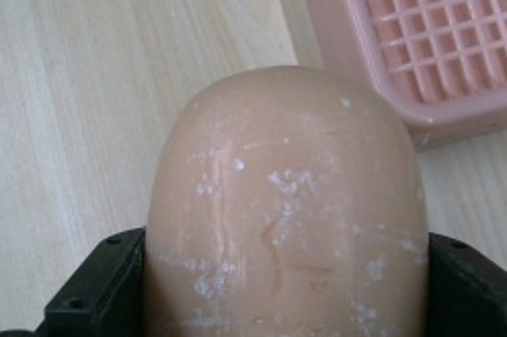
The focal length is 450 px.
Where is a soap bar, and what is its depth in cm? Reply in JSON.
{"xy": [286, 274], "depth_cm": 6.8}
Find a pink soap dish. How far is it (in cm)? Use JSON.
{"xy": [473, 50], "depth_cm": 15.4}
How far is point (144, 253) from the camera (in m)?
0.083
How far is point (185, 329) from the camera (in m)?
0.071
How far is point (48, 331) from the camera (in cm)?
6.4
